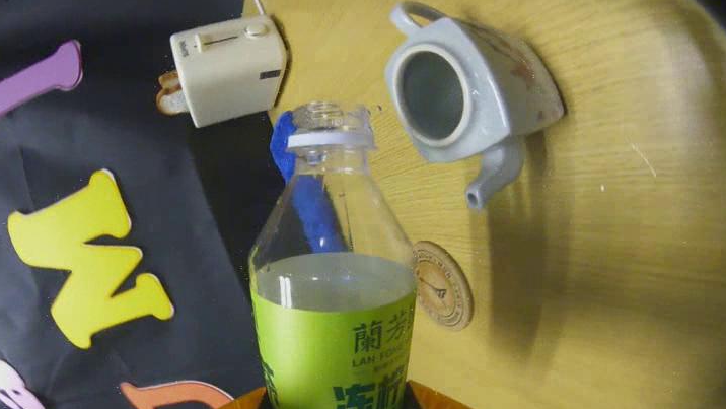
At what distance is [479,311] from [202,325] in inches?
19.62

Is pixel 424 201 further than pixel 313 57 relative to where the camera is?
No

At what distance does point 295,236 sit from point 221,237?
48.9 centimetres

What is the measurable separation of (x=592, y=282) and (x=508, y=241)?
0.230 ft

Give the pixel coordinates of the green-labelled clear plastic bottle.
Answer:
[334,321]

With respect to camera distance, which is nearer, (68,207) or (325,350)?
(325,350)

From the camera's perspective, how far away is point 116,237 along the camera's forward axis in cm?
45.6

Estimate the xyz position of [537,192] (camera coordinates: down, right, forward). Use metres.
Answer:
(-0.012, 0.106, 0.177)

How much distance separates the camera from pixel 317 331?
8.7 cm

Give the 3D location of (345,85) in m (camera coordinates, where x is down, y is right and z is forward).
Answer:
(-0.150, -0.016, 0.337)

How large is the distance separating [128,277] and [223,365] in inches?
10.75

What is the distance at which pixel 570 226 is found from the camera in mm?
161

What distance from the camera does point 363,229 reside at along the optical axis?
9.9 cm

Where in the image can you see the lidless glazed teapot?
(463,91)

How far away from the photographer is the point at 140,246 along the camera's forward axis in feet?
1.55

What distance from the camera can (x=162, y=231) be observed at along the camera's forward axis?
0.49m

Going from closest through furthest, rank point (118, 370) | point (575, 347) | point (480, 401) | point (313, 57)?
1. point (575, 347)
2. point (480, 401)
3. point (313, 57)
4. point (118, 370)

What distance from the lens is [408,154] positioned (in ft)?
0.93

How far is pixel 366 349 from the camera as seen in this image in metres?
0.09
